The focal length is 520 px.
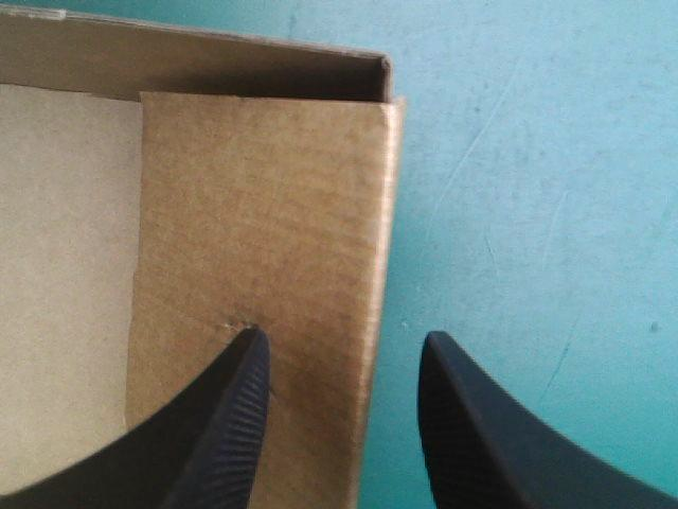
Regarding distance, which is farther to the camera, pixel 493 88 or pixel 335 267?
pixel 493 88

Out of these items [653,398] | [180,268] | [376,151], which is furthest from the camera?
[653,398]

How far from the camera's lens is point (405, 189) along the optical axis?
214 millimetres

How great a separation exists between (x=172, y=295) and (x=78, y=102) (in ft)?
0.31

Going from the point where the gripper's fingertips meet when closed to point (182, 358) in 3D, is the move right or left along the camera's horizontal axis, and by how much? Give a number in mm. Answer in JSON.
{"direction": "left", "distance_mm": 51}

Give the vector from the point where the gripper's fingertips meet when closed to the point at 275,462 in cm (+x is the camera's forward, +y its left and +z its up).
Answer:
(1.2, 1.7, -2.7)

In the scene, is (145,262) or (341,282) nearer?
(341,282)

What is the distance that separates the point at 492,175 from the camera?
0.21 m

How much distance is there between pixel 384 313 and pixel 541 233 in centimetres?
7.2

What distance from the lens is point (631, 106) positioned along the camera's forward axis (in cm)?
20.9

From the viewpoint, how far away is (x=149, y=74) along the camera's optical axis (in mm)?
152

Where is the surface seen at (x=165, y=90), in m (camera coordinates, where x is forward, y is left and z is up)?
(0.173, 0.057, 0.046)

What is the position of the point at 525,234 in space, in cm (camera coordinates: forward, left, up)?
(21.5, -7.7, -0.2)

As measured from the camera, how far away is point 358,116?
0.11 metres

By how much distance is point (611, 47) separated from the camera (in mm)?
206

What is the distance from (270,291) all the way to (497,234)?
0.12m

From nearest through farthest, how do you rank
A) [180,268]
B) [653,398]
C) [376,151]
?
[376,151] < [180,268] < [653,398]

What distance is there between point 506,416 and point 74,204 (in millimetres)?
188

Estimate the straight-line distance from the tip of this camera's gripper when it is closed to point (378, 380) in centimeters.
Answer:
10.8

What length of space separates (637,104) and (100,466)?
0.22 meters

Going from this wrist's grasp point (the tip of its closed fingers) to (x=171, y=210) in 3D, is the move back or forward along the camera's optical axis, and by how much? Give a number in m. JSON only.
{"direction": "forward", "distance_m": 0.046}

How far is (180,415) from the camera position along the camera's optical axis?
81 mm

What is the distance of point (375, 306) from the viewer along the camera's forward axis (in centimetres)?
11.1

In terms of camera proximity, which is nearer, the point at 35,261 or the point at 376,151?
the point at 376,151

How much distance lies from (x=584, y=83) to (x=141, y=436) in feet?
0.66

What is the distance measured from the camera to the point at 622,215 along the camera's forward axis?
214 mm

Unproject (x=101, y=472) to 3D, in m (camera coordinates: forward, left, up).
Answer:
(0.065, 0.029, -0.030)
